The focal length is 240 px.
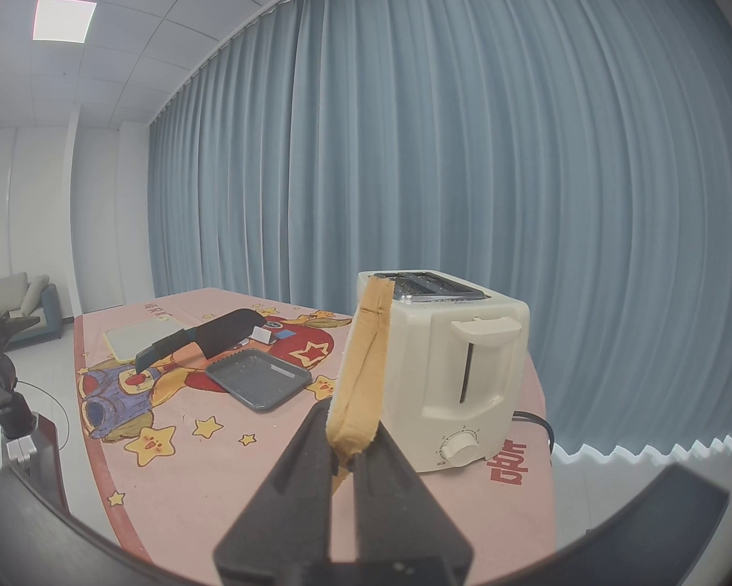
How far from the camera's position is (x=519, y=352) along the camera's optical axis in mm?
179

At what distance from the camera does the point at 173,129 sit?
1.886 metres

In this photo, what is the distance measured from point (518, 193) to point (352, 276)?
82.4 cm

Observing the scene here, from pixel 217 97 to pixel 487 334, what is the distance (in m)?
2.508

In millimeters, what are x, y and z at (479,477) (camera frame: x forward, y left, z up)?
(188, -111, -176)

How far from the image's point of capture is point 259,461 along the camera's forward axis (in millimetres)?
199

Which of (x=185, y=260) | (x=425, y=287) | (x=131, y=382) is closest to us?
(x=425, y=287)

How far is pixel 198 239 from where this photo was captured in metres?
1.878

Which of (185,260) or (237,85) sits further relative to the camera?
(185,260)

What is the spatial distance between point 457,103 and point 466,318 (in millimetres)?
1084

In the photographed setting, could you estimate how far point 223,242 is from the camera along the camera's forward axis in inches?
65.78

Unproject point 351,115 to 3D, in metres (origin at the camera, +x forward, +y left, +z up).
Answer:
(0.984, 0.054, 0.855)

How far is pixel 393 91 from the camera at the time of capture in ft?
2.867

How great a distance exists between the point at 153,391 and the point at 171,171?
9.802ft

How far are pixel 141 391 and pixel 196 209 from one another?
2167 mm

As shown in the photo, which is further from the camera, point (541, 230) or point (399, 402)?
point (541, 230)

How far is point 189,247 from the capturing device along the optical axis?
199.7 cm

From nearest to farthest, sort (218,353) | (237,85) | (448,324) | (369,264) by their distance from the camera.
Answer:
(448,324), (218,353), (369,264), (237,85)

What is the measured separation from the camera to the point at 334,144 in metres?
1.085

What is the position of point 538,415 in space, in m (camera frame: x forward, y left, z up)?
(0.254, -0.220, -0.157)

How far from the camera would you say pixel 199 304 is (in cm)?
69.7

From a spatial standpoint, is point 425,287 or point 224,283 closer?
point 425,287

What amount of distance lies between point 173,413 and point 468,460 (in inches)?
13.42
